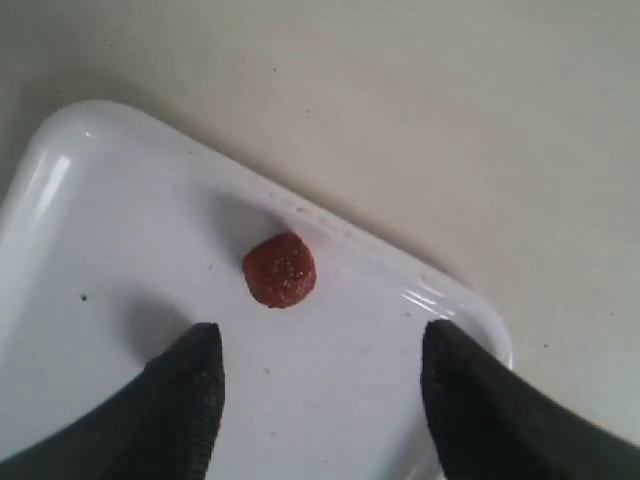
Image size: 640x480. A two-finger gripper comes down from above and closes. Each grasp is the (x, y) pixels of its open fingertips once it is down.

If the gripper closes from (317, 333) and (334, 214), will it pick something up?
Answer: No

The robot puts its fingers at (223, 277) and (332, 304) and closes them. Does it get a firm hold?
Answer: Yes

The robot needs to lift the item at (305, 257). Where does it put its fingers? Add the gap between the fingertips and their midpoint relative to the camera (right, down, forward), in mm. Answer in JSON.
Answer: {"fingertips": [[231, 226], [335, 309]], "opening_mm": 49, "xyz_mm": [-13, 17, 180]}

